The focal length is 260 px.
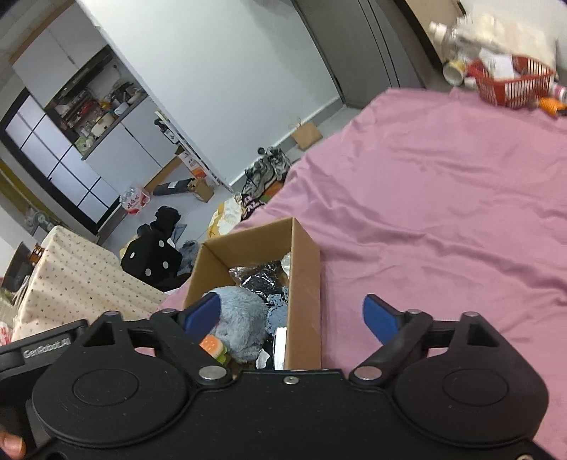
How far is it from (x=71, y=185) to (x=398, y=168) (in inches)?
121.75

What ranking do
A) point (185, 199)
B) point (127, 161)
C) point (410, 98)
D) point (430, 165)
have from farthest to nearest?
point (127, 161) > point (185, 199) > point (410, 98) > point (430, 165)

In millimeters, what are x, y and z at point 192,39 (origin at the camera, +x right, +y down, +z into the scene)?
(-474, -923, 936)

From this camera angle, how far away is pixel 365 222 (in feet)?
1.209

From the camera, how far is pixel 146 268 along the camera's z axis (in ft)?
3.619

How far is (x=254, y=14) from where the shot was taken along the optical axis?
100.6cm

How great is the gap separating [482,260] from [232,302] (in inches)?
11.75

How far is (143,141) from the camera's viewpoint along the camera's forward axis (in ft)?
6.581

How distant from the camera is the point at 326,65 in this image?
53.87 inches

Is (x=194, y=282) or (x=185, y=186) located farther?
(x=185, y=186)

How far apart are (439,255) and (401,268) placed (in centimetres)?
5.2

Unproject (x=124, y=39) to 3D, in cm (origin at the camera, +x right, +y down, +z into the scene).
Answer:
(-75.5, -87.4, 75.7)

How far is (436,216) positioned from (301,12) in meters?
1.457

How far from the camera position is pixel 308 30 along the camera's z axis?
3.901ft

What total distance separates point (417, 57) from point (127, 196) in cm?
234.2

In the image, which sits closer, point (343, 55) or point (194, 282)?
point (194, 282)

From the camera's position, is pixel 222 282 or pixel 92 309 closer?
pixel 222 282

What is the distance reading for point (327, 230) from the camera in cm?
40.5

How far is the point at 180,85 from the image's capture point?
103.2 cm

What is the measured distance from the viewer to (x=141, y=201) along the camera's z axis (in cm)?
206.5

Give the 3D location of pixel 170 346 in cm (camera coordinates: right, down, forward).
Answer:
(-3.5, 3.2, 6.5)

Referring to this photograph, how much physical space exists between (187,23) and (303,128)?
2.868 ft

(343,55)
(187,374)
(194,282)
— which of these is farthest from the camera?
(343,55)
